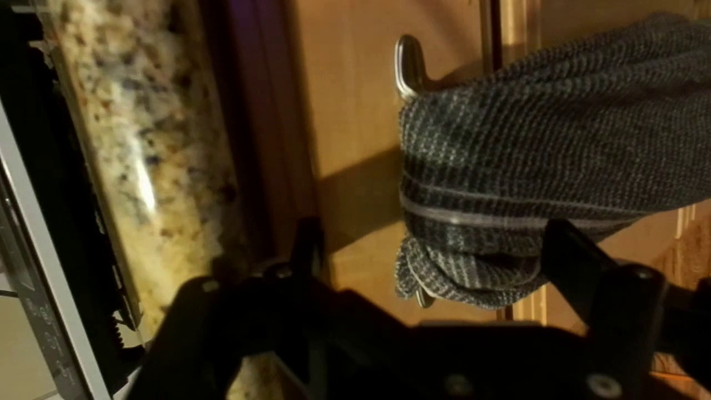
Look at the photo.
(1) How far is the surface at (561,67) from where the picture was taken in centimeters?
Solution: That's 16.6 centimetres.
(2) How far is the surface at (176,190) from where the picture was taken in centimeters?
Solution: That's 10.9 centimetres.
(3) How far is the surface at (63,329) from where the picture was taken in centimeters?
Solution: That's 27.0 centimetres.
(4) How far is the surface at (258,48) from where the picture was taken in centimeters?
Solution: That's 14.0 centimetres.
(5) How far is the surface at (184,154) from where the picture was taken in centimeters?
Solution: That's 10.8 centimetres.
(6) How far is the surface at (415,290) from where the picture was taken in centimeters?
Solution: That's 18.9 centimetres.
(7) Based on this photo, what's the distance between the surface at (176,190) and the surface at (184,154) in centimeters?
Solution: My estimate is 1.0 centimetres.
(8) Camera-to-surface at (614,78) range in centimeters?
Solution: Roughly 16.8 centimetres.
